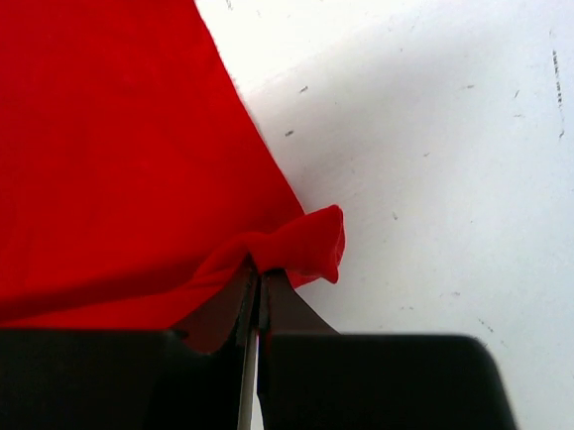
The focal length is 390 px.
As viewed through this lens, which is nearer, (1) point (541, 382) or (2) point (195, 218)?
(2) point (195, 218)

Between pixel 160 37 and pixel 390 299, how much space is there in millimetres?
184

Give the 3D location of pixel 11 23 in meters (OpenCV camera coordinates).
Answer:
(-0.118, -0.082, 0.164)

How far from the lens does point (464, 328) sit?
9.53 inches

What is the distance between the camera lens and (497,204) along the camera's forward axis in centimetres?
22.0

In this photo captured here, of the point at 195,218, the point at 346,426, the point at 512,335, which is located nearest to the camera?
the point at 346,426

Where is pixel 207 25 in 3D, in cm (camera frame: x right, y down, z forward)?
(-3.6, -8.6, 17.6)

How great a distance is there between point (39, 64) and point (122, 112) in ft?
0.130

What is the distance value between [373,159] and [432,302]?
97 mm

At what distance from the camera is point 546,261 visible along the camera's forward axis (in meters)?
0.235

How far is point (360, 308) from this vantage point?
22.8 centimetres

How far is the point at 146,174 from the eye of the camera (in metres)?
0.190

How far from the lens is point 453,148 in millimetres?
207

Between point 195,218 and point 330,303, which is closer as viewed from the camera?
point 195,218

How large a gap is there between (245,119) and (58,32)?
89 millimetres

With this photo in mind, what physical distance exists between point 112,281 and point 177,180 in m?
0.066

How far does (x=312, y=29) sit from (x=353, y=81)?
0.031 metres

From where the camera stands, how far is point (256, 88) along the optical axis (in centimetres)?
18.6

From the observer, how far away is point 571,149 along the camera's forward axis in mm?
216

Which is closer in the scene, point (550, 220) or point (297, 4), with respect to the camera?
point (297, 4)

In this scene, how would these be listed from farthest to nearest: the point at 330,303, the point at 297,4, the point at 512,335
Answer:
the point at 512,335 → the point at 330,303 → the point at 297,4

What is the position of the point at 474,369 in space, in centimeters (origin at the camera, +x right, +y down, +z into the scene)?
(1.6, 1.3, 3.2)

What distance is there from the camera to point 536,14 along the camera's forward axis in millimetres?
193
